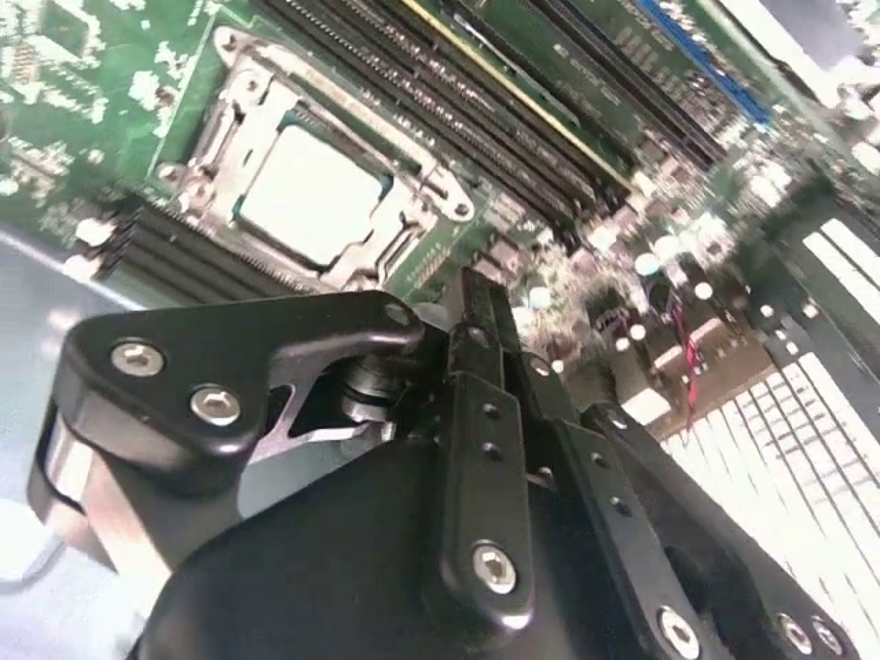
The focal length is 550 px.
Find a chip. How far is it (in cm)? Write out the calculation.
Pixel: (311, 189)
Endpoints: (261, 168), (368, 233)
Size in pixels = √((368 - 261)² + (233 - 168)²) = 125 px
Physical size ≈ 4.4 cm
Depth = focal length × physical size / size in pixels = 550 × 4.4 / 125 = 19.4 cm
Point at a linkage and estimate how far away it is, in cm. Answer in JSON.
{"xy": [483, 399], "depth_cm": 9.3}
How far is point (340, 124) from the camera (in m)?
0.185
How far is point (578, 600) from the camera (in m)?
0.070
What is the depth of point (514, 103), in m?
0.178
